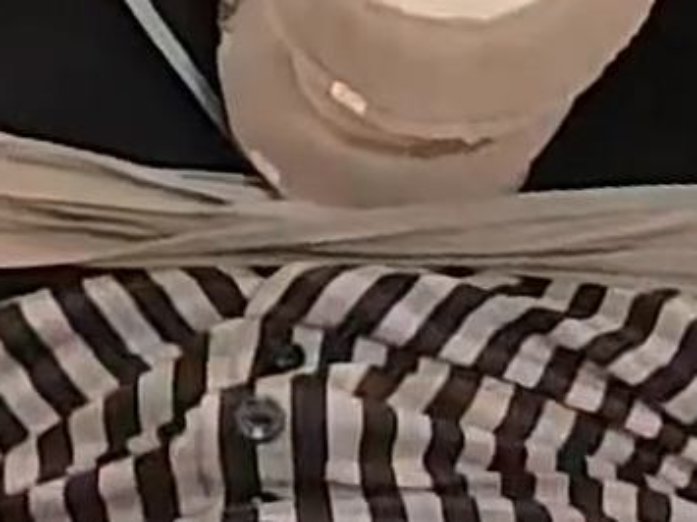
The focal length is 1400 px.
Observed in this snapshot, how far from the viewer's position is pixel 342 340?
1.239 ft

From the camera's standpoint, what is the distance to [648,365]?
38.5 centimetres

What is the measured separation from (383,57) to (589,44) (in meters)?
0.054

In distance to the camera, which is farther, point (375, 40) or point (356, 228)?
point (356, 228)

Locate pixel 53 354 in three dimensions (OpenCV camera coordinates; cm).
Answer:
(-7.9, 2.5, 38.7)

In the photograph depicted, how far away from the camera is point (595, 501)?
0.351 meters

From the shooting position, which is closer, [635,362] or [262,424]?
[262,424]

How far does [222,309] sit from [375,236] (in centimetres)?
4.6

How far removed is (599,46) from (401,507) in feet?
0.420

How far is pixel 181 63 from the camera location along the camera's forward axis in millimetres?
412

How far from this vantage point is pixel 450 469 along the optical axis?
35.0 cm

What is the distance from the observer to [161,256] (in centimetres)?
39.8

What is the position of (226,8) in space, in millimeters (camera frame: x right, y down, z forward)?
(-35, -72, 410)

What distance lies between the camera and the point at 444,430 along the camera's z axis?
13.64 inches

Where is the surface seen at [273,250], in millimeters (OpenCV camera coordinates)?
(-21, -3, 402)

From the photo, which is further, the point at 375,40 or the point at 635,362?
the point at 635,362

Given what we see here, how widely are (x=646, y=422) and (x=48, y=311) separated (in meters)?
0.166

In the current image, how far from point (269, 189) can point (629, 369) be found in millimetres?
114

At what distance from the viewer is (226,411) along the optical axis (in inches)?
13.41

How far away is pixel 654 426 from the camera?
14.80 inches
